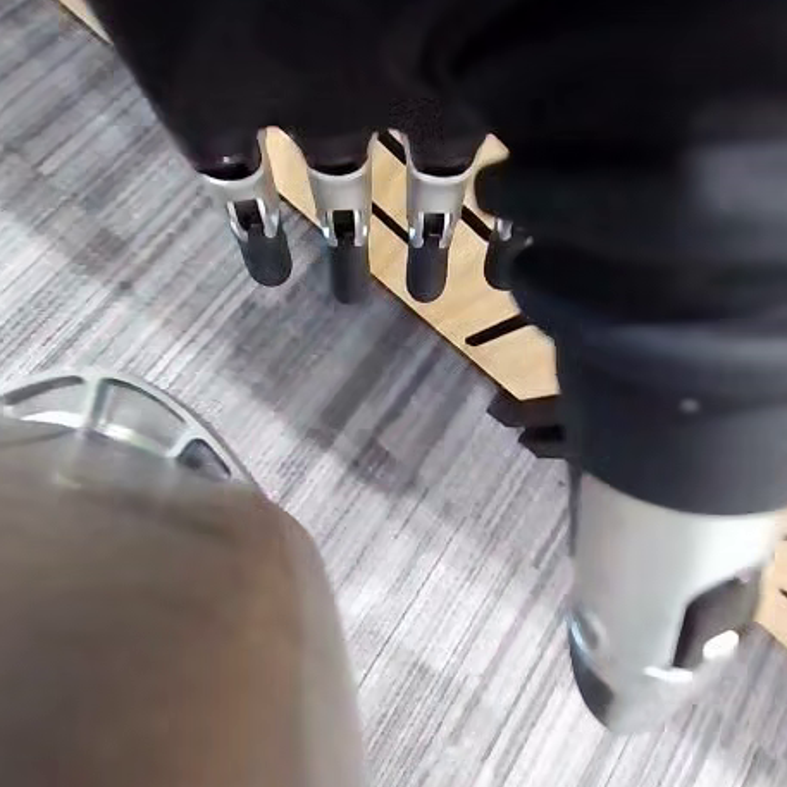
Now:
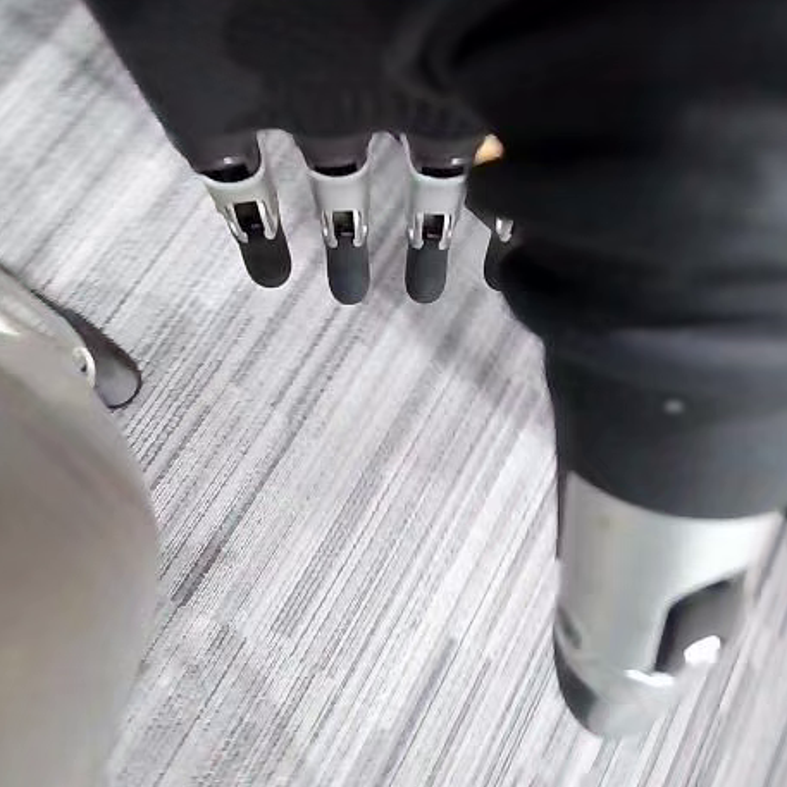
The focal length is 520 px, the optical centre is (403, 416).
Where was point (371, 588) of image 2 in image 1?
out of view
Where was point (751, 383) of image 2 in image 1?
on the gripper
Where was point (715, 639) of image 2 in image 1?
on the gripper
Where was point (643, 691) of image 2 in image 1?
on the gripper
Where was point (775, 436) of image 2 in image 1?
on the gripper
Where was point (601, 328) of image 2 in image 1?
on the gripper
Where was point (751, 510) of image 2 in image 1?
on the gripper
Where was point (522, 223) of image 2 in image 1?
on the gripper
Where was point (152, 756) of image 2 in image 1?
out of view
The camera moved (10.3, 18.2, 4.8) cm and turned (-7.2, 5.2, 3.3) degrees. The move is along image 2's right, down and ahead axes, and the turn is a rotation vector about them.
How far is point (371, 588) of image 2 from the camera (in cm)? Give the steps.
In image 1: out of view, so can't triangulate
Depth: about 64.4 cm
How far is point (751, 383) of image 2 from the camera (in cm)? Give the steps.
In image 1: it moves with the camera, so can't triangulate
Depth: about 6.5 cm
